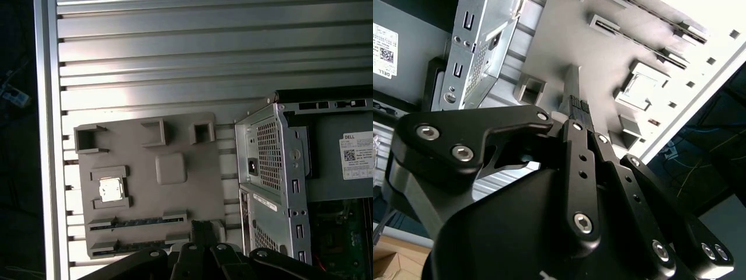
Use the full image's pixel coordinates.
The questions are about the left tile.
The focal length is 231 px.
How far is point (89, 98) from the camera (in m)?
0.369
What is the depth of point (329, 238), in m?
0.345
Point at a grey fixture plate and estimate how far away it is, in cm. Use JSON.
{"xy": [175, 199], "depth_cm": 35.8}
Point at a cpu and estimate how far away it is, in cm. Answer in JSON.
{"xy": [111, 189], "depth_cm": 34.5}
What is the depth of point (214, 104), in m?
0.372
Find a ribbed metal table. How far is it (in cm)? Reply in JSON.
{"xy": [175, 52], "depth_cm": 37.4}
